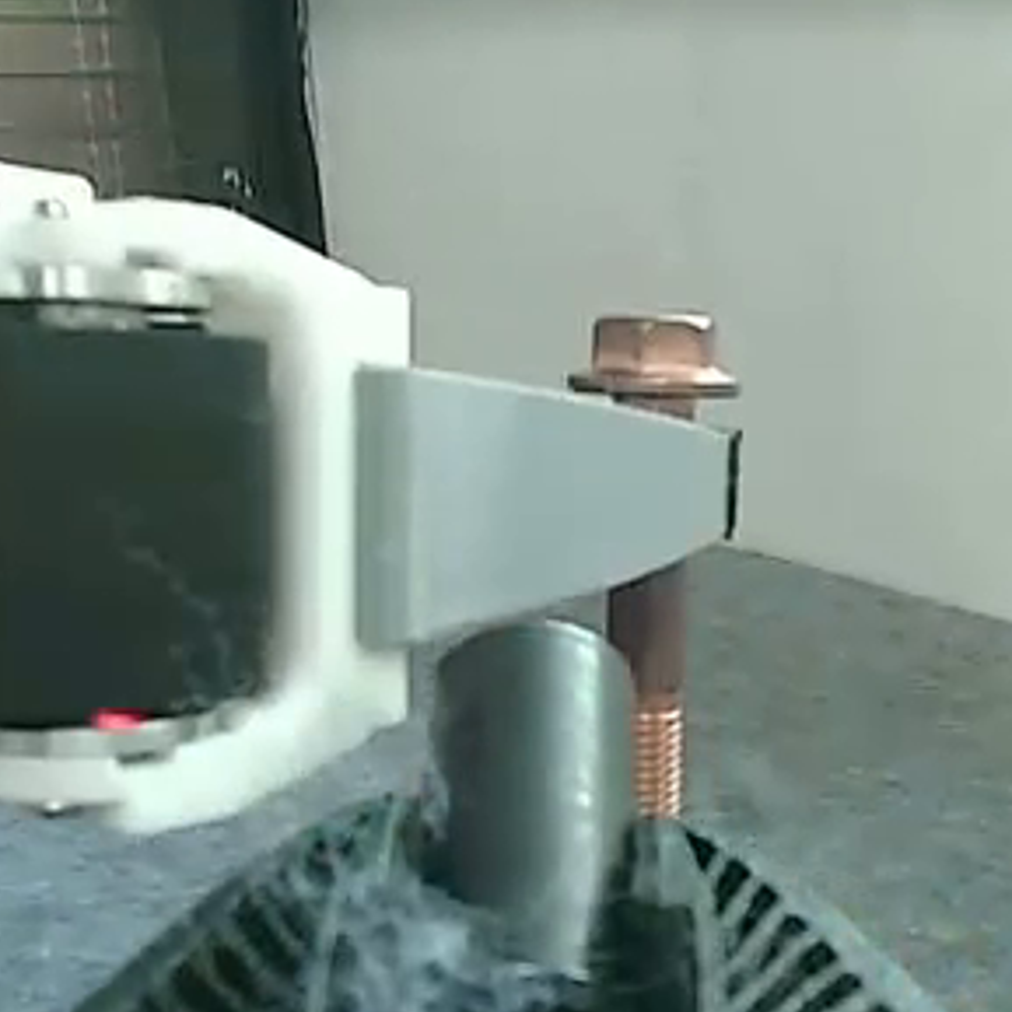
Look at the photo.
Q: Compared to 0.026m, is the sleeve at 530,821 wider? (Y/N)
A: N
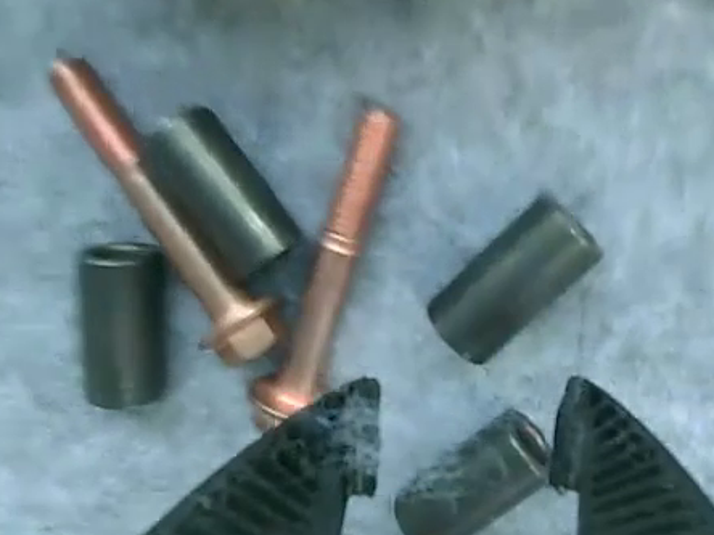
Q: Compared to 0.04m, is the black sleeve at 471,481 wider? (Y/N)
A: N
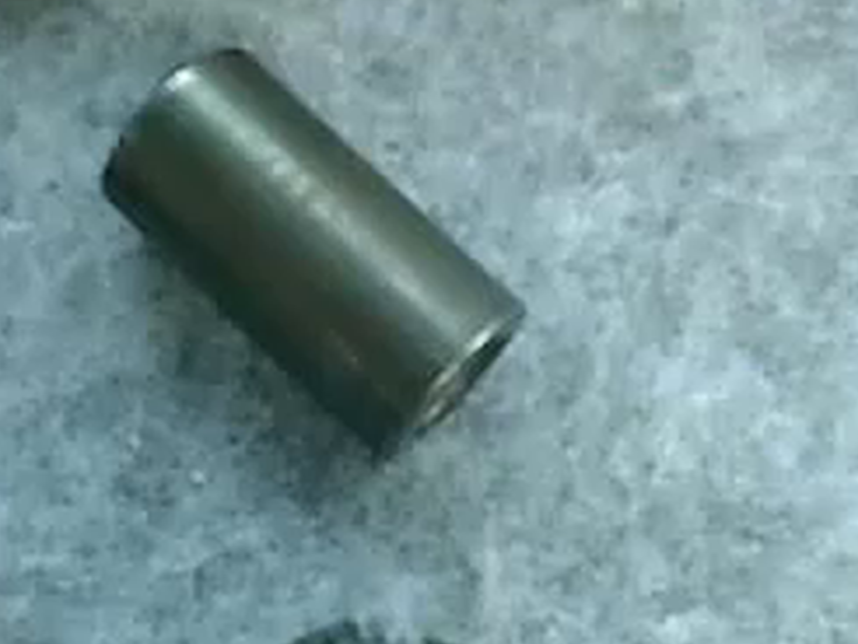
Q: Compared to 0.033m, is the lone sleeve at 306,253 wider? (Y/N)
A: N
